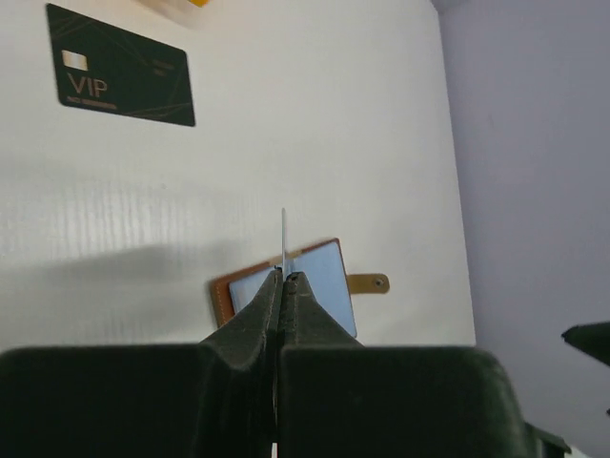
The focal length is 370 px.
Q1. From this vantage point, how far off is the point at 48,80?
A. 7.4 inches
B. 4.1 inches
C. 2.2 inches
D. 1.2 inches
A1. A. 7.4 inches

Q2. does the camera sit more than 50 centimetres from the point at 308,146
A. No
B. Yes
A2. A. No

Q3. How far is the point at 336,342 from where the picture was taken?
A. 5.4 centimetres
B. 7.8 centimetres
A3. B. 7.8 centimetres

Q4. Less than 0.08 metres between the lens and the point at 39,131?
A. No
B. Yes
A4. A. No

